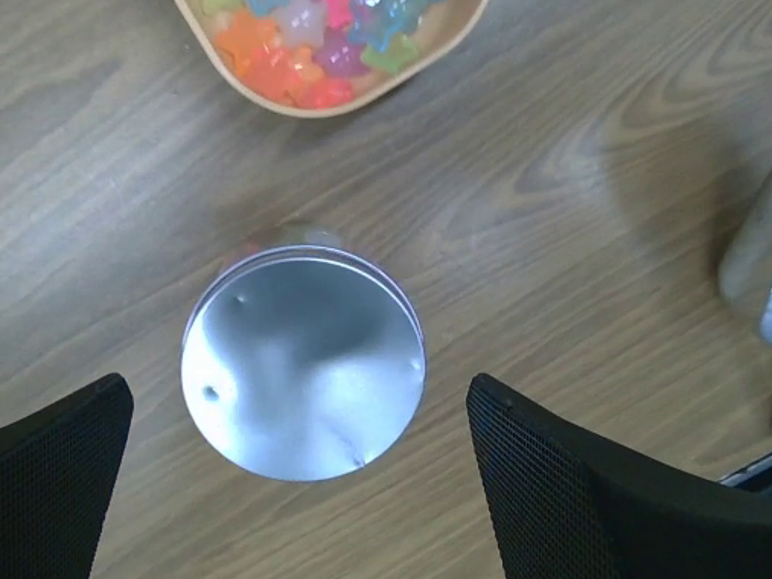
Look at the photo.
how far away is the silver lid near x=305, y=349 from the camera in this shot
roughly 19.5 centimetres
For a two-finger grasp, how wide is the silver lid near x=305, y=349?
roughly 8.0 centimetres
